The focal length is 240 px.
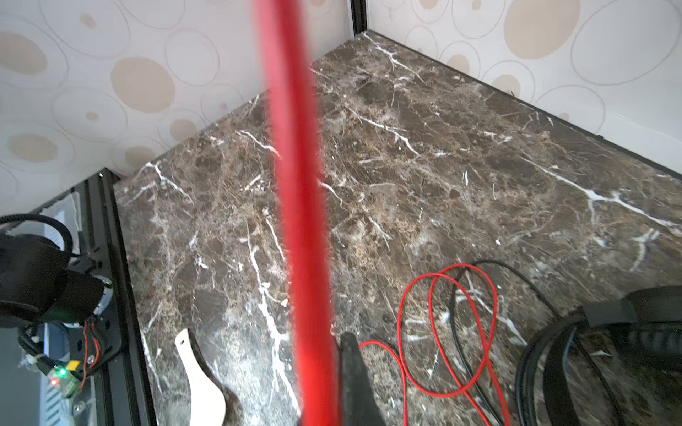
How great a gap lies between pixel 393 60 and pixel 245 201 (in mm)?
447

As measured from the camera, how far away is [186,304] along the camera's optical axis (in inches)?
13.73

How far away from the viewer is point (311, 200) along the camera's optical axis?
7.5 centimetres

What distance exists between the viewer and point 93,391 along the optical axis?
1.013 feet

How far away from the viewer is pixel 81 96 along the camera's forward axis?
449 mm

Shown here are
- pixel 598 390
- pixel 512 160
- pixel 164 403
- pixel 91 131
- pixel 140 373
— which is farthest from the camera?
pixel 91 131

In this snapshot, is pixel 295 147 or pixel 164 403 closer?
pixel 295 147

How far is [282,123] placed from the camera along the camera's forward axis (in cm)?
7.5

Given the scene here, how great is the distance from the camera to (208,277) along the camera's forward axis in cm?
36.4

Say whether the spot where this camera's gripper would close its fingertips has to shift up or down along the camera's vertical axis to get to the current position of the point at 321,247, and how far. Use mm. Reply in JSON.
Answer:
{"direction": "up", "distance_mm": 39}

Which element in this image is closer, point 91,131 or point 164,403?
point 164,403

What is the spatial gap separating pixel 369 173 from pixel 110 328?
0.44m

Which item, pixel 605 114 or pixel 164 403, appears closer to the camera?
pixel 164 403

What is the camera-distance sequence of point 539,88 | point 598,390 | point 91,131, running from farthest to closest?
1. point 91,131
2. point 539,88
3. point 598,390

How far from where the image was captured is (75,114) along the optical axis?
459 millimetres

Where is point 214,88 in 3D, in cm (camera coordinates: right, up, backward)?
(-30.4, 27.4, -57.3)

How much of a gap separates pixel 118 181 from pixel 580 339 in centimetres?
84.8

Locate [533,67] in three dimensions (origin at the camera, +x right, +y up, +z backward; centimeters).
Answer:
(33.9, 23.5, -42.1)

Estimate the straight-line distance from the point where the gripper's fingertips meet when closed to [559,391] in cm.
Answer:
25.0

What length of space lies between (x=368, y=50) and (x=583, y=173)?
49.5cm

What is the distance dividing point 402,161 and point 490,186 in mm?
137

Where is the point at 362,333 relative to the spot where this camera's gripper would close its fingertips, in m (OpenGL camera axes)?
(0.028, -0.091, -0.198)

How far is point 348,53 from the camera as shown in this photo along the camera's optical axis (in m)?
0.60

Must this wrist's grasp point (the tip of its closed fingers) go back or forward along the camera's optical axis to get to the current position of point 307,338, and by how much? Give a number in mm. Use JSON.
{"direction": "back", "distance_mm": 20}

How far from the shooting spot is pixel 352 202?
38.6cm

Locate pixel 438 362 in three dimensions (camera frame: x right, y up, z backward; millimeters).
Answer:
(109, -159, -266)

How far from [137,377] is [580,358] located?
20.56 inches
